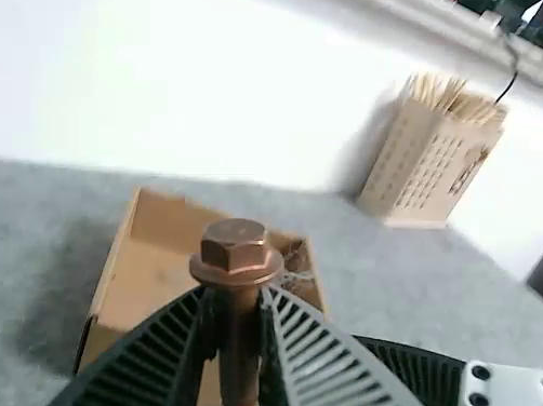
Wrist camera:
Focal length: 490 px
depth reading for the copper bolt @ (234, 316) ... 10.9 centimeters
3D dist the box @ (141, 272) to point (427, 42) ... 47.1 centimeters
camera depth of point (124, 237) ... 34.8 centimeters
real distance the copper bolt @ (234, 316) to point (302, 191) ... 54.5 centimeters
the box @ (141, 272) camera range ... 37.0 centimeters
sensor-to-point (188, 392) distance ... 9.7 centimeters
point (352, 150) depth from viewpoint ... 67.0 centimeters
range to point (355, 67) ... 59.3 centimeters
